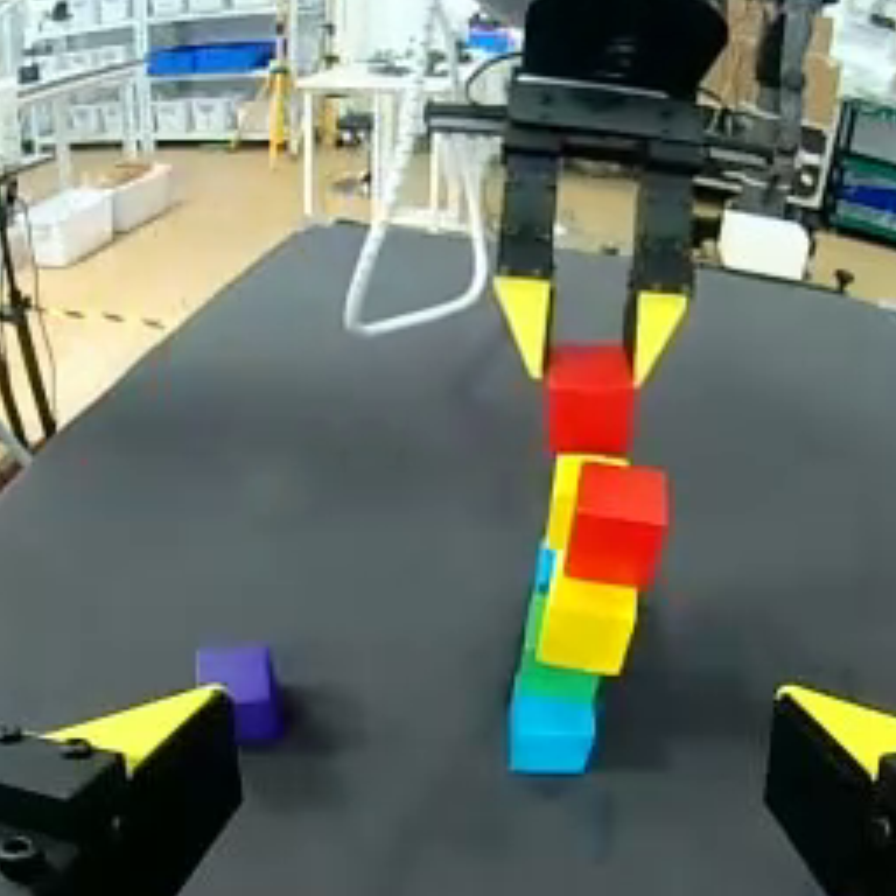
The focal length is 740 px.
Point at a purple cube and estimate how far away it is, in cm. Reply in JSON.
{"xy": [222, 666], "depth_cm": 27.1}
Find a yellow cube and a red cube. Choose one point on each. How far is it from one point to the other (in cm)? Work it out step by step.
Yellow cube: pixel (589, 624), depth ~ 24.4 cm
Red cube: pixel (621, 519), depth ~ 23.5 cm
Gap in the image plane ~ 3.8 cm
Depth gap = 24.4 - 23.5 = 0.9 cm
Straight-line distance = sqrt(gap in the image plane**2 + depth gap**2) = sqrt(3.8**2 + 0.9**2) = 3.9 cm
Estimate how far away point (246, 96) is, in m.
4.023
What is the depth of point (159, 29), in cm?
388.5
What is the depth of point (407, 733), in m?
0.291
